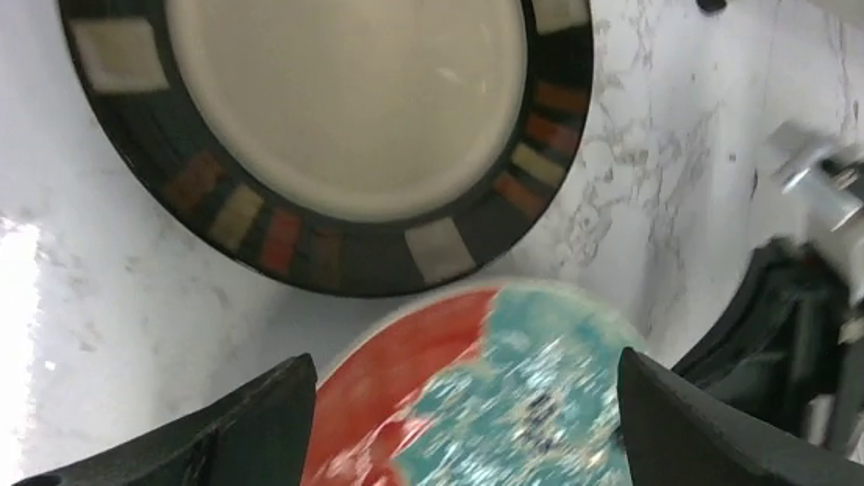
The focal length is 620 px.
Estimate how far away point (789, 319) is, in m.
0.277
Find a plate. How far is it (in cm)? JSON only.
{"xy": [347, 91], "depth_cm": 26.0}
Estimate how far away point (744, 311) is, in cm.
30.3
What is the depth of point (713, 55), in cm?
38.4
